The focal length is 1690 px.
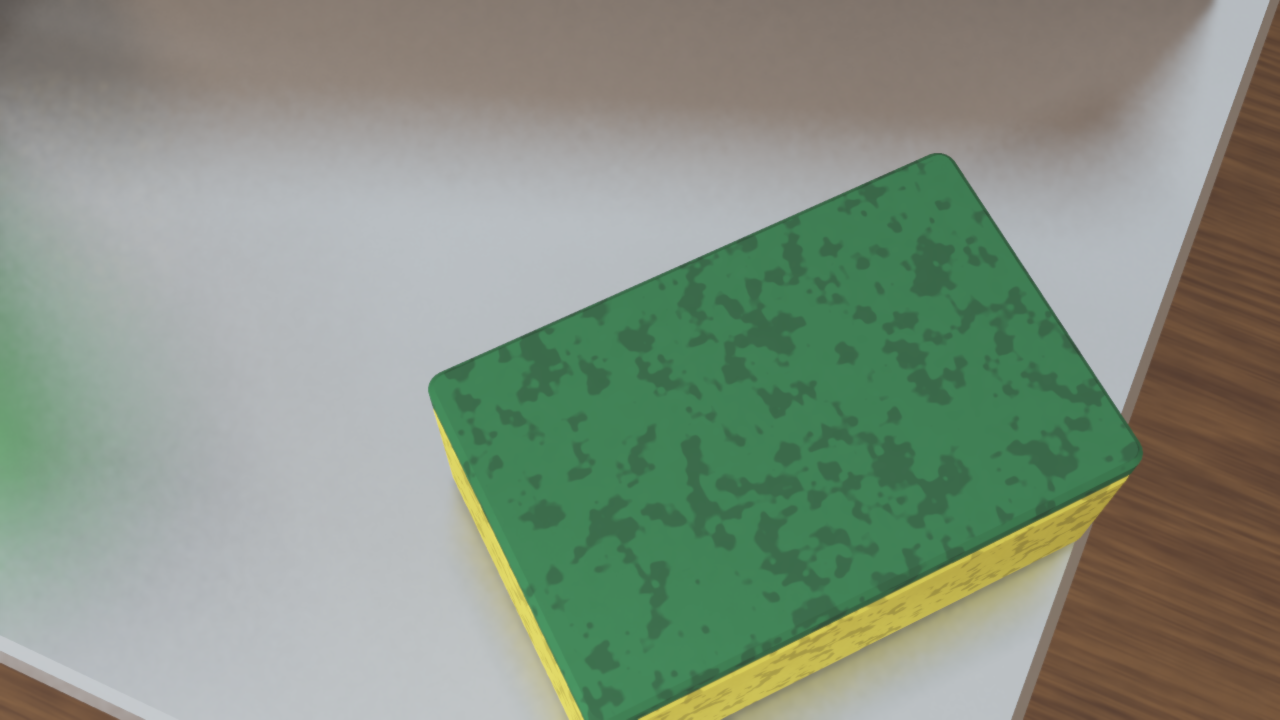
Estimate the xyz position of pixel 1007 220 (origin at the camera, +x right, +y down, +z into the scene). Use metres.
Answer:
(0.066, -0.025, 0.304)

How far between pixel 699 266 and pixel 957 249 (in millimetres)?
40

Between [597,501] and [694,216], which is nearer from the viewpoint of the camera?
[597,501]

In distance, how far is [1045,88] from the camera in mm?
316

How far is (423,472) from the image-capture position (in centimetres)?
28.5

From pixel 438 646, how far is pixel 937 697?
0.080 metres

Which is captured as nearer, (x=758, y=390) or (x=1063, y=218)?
(x=758, y=390)

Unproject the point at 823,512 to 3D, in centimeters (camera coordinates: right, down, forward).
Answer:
(2.6, 2.2, 24.2)

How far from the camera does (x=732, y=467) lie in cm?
24.5

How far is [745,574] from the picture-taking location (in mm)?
238

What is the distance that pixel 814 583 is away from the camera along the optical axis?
0.238 m

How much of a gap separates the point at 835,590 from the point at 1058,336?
0.053m

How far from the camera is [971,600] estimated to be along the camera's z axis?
27.6cm

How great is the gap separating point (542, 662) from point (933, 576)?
6.4 centimetres

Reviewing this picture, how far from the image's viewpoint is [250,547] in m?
0.279

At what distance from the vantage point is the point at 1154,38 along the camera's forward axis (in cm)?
32.0

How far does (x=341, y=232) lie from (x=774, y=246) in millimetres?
86

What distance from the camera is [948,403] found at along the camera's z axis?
249 millimetres

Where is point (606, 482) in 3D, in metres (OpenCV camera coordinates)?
(-0.005, 0.018, 0.244)

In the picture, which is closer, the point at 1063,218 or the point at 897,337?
the point at 897,337

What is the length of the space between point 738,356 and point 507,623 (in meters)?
0.061
